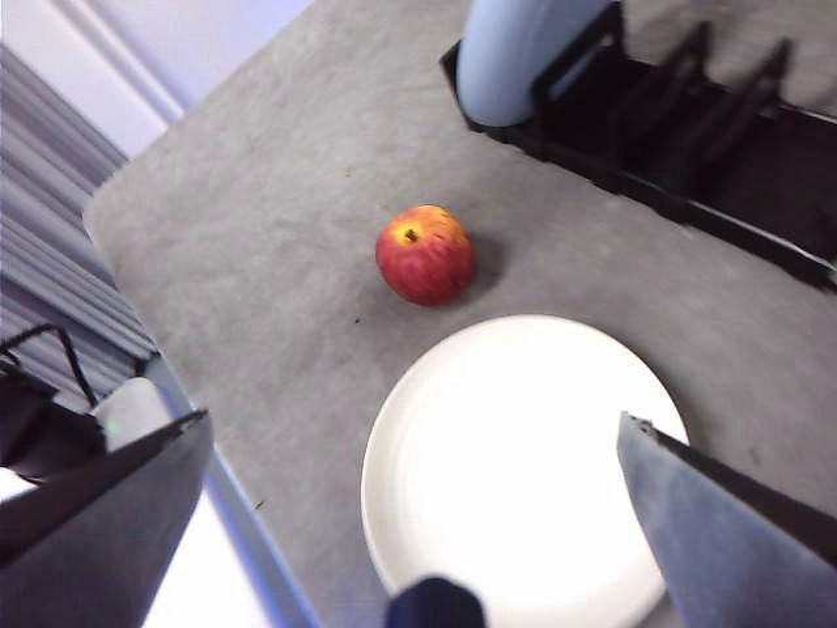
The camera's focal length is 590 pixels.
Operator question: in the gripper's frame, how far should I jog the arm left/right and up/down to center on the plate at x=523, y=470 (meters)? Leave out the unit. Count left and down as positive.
[-0.061, 0.157]
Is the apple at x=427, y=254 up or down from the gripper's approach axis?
down
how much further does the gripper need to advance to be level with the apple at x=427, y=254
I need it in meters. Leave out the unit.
0.294
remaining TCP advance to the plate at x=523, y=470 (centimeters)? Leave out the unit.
19.8
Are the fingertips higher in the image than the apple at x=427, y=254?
no
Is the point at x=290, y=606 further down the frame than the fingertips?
yes
